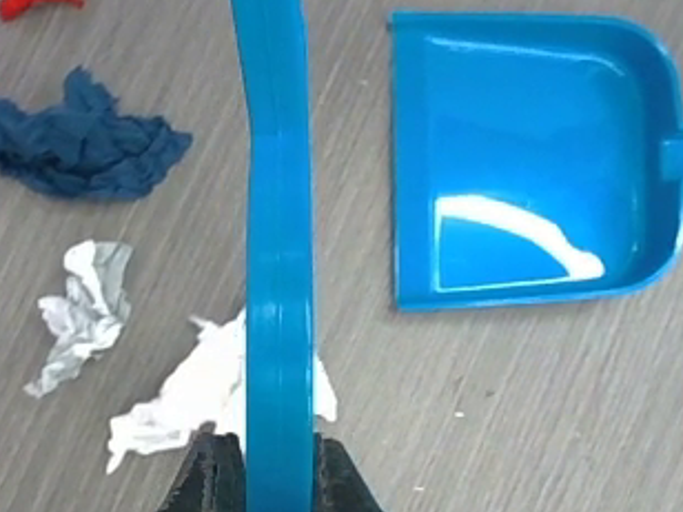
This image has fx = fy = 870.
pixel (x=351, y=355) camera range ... 35.8 cm.
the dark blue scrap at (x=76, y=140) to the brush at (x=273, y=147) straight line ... 24.0 cm.
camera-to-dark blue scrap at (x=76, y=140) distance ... 32.9 cm.
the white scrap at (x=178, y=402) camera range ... 33.1 cm.
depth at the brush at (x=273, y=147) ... 10.9 cm.
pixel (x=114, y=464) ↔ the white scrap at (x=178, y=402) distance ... 4.2 cm.
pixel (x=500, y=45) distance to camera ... 38.5 cm.
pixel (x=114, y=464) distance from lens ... 34.2 cm.
